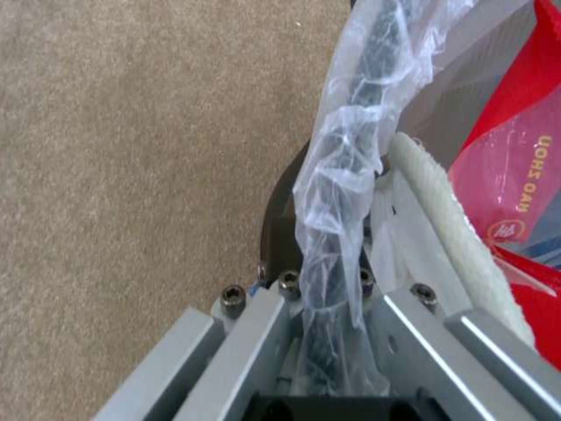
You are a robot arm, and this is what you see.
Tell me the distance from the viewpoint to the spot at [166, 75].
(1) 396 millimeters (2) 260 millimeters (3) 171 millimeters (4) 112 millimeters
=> 1
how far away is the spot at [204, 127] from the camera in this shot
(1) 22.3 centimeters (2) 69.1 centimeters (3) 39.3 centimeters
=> 3
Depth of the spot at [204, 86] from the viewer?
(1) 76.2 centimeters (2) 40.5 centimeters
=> 2
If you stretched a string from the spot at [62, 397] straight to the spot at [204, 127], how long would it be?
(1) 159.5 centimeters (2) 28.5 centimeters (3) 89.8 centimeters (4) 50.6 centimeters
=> 2
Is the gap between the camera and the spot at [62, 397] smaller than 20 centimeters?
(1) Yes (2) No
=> 2
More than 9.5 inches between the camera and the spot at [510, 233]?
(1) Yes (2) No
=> 2
